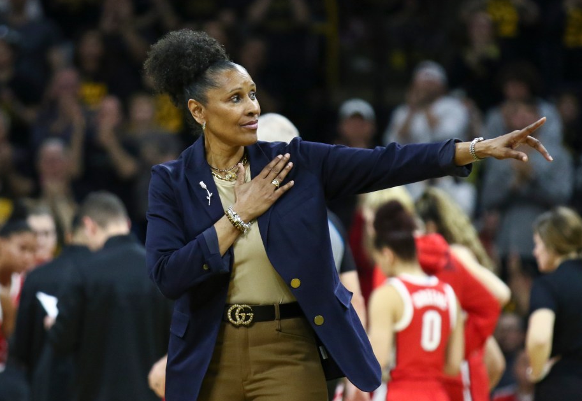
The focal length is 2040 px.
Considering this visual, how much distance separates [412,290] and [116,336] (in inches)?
74.0

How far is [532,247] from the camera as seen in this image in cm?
1848

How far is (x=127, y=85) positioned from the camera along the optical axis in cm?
2227

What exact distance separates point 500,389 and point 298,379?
9941 millimetres

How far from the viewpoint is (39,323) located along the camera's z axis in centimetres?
1209

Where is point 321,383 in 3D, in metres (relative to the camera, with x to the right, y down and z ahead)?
(0.10, 0.62, 6.92)

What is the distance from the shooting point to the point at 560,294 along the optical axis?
1077 centimetres

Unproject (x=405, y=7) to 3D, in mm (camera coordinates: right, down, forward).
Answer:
(1380, -2340, 24649)

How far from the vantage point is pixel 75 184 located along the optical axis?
20.3 meters

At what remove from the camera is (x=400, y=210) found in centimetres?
1054

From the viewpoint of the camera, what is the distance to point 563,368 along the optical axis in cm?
1087

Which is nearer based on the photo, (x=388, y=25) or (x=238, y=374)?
(x=238, y=374)

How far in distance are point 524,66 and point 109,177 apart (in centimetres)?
440

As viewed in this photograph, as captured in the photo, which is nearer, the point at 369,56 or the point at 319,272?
the point at 319,272

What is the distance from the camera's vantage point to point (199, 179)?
7.14 metres

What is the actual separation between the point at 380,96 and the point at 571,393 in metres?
13.1

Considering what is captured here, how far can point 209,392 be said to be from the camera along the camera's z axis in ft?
22.5

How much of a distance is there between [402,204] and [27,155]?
35.8ft

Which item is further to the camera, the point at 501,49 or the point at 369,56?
the point at 369,56

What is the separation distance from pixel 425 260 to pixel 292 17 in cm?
1276

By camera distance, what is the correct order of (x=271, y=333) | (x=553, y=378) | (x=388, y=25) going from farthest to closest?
(x=388, y=25) > (x=553, y=378) > (x=271, y=333)

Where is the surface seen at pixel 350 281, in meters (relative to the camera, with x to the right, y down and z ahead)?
(0.29, 0.40, 9.97)

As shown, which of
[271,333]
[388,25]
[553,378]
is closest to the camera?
[271,333]
